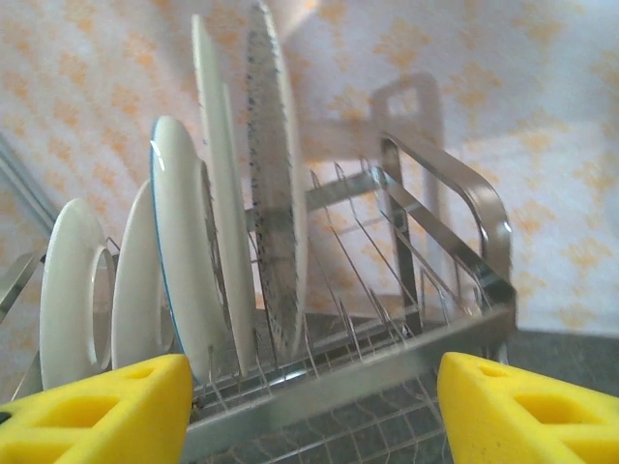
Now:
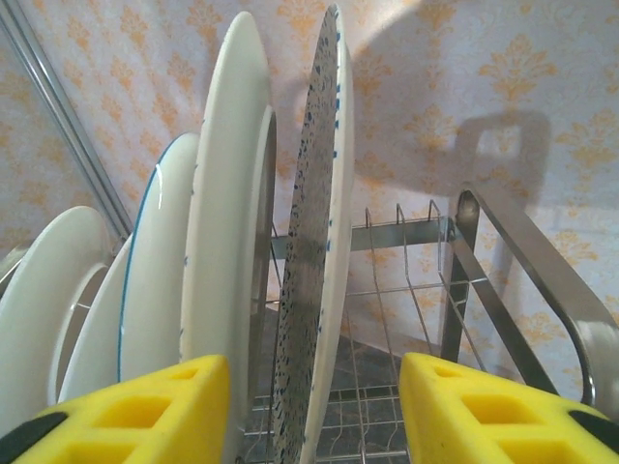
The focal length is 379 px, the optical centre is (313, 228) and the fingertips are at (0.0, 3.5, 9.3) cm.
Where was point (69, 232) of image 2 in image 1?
[78, 217]
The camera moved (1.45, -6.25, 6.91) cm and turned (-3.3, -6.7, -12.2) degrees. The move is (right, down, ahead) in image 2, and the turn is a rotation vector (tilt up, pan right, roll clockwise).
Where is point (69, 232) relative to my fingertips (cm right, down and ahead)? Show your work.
Match in image 1: (78, 217)
Lens distortion: small
With the camera's turn undone = (78, 217) rotated by (3.3, 6.7, 12.2) degrees = (143, 154)
Parallax in y = 154 - 232 = -78 px
Pixels from centre = 154 - 228 = -74 px
Depth = (focal length * move down - pixels from centre * move ahead) / parallax = (379 * (-6.25) - (-74) * 6.91) / (-78) = (-2368.75 - (-511.34)) / (-78) = -1857.41 / (-78) = 23.8 cm
Right of the camera: about -15.5 cm
Down from the camera: about 0.2 cm
Offset = (right, down, depth) - fingertips = (-15.5, 0.2, 23.8) - (0.0, 3.5, 9.3) = (-15.5, -3.3, 14.5) cm
Between the fingers? no
